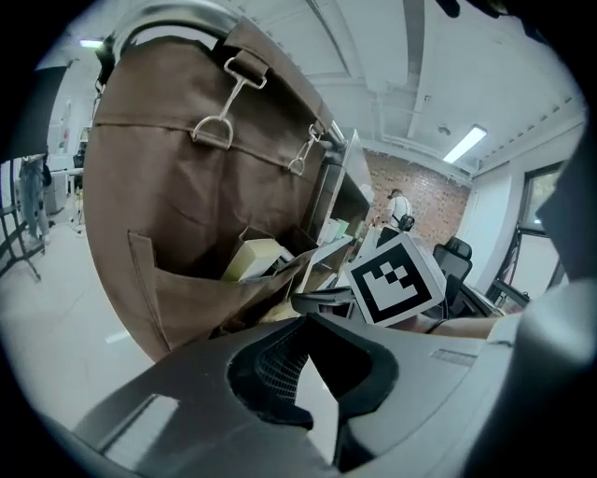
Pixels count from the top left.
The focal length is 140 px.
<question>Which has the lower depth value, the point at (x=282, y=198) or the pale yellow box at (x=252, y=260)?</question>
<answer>The pale yellow box at (x=252, y=260), it seems.</answer>
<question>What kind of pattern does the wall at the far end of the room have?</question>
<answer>It has a reddish-brown brick pattern.</answer>
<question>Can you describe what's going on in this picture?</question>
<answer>A wide-angle view shows a gripper in front of a large brown fabric bag with metal clips and an open pocket holding a few items. Behind it is a bright, white-ceilinged room that looks like an office or workshop, with a dark office chair. A person in a light top and a cap is in the background.</answer>
